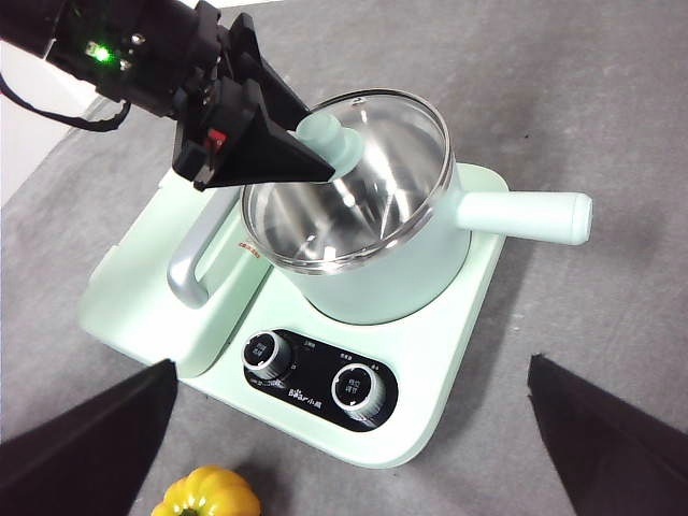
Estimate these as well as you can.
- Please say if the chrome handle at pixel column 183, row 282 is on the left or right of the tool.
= left
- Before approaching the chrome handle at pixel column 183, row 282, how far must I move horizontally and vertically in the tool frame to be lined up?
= left: 13.5 cm; down: 8.6 cm
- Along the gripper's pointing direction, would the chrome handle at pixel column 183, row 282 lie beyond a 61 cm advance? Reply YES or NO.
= NO
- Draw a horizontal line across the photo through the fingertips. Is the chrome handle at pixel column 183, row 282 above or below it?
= above
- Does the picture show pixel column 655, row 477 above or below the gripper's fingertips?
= below
